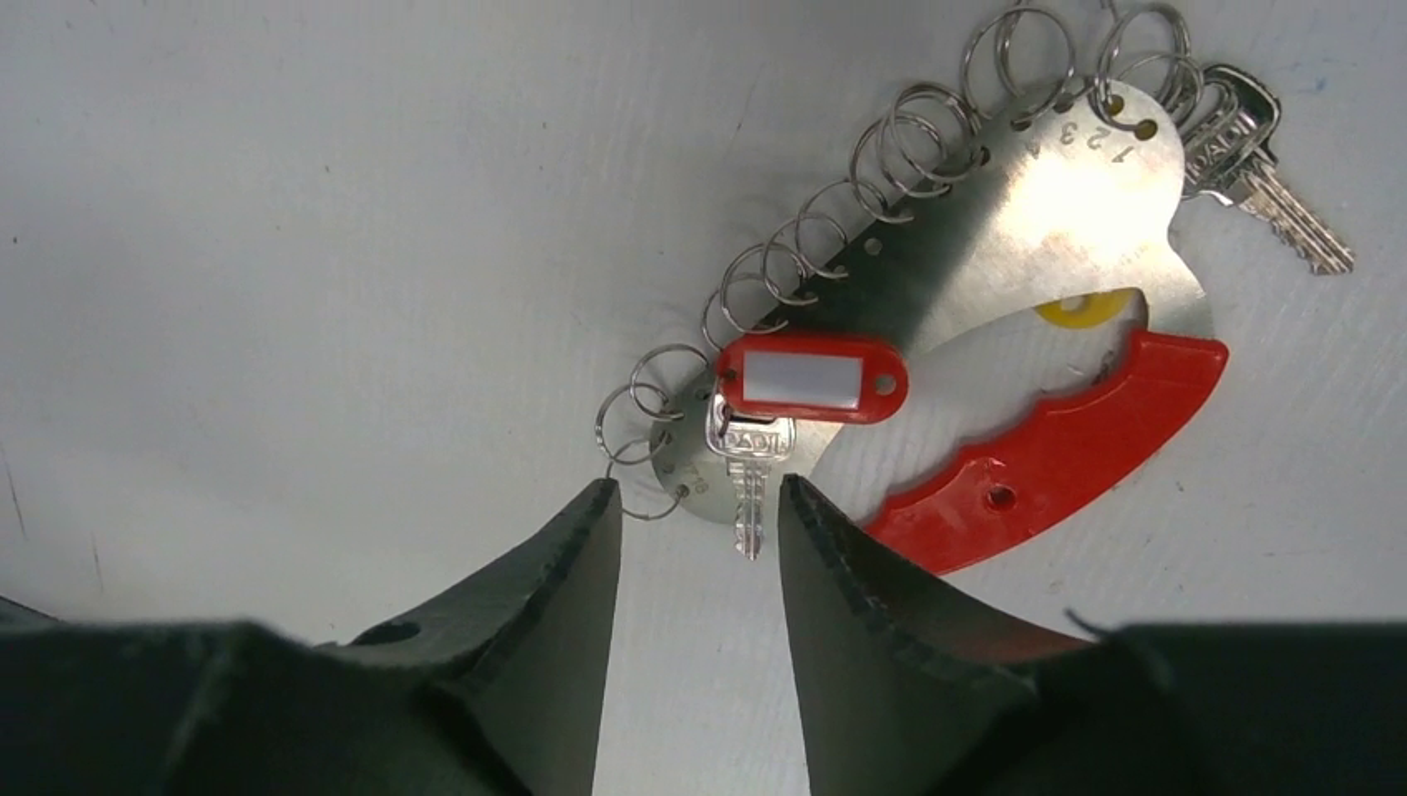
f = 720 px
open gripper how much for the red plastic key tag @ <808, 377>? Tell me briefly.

2.2 centimetres, roughly.

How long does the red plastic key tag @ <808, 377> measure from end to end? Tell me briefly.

Approximately 4.9 centimetres.

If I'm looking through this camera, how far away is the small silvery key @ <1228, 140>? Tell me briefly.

14.9 centimetres from the camera.

